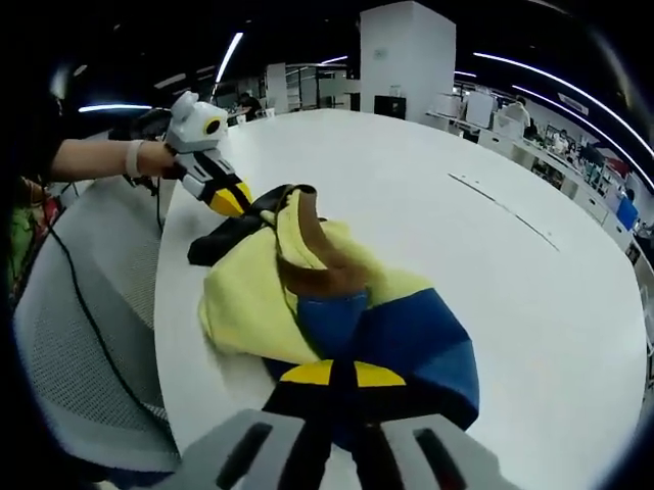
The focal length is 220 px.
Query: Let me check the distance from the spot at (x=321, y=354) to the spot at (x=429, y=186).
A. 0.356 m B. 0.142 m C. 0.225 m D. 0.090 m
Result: A
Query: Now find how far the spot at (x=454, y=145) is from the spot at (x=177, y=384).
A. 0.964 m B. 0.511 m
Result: A
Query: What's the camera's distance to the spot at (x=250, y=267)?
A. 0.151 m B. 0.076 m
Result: A
